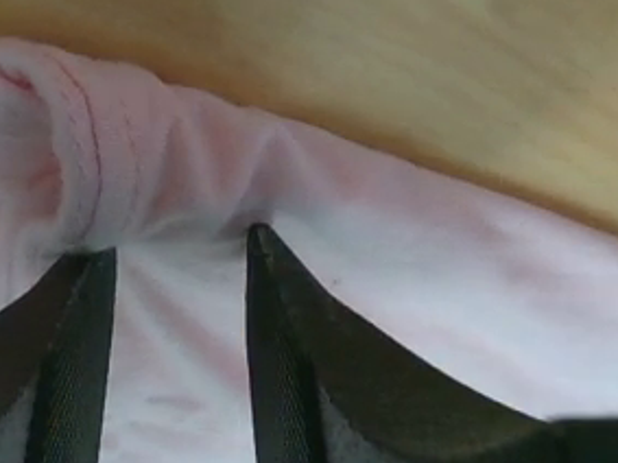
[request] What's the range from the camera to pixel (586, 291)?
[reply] Roughly 7.3 in
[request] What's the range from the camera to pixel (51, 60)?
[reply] Roughly 4.4 in
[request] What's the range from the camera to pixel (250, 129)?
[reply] Roughly 5.2 in
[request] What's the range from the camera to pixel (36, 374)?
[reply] Roughly 3.3 in
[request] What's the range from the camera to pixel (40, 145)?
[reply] Roughly 4.8 in
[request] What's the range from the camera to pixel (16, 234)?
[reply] Roughly 5.3 in
